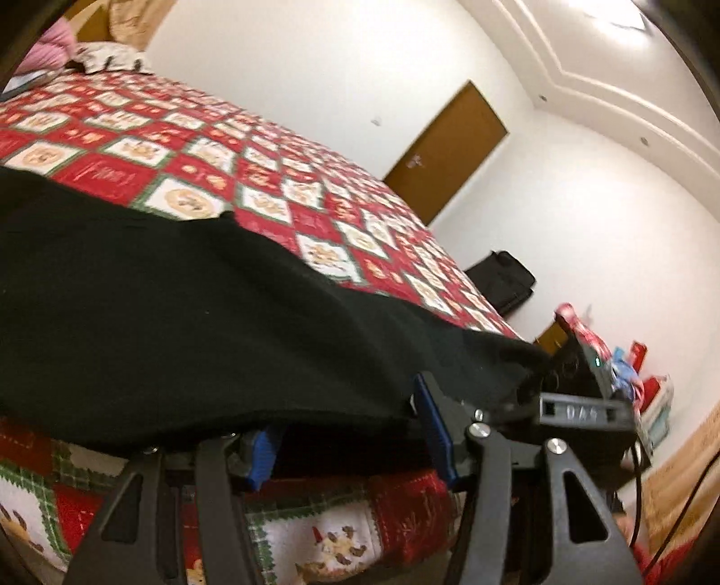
Question: camera to the brown door at pixel (445, 147) distance pls
[m] Number only.
Answer: 2.35

Question: camera to the black bag at pixel (501, 281) distance pls
[m] Number only.
Answer: 2.15

Question: camera to the surface at (354, 221) distance pls
[m] Number only.
Answer: 0.50

Question: camera to the surface at (382, 98) distance pls
[m] Number only.
Answer: 1.87

Question: camera to the surface at (541, 280) distance pls
[m] Number only.
Answer: 1.96

